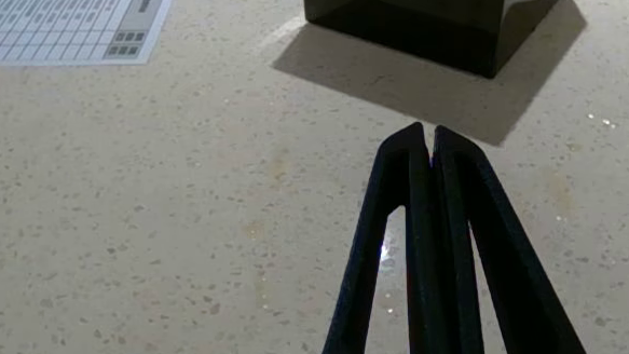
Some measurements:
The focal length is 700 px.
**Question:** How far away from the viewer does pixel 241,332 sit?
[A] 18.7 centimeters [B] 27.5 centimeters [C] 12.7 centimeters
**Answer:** B

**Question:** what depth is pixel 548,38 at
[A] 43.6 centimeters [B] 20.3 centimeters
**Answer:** A

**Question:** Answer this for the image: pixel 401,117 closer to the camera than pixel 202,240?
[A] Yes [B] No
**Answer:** B

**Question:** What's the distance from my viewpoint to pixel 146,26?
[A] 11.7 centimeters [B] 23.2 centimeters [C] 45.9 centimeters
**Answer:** C

